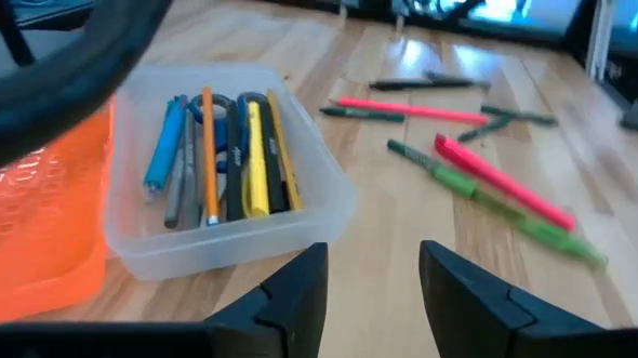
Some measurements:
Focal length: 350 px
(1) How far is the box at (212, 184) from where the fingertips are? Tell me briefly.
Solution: From the end effector fingertips to the box at (212, 184) it is 15.5 cm.
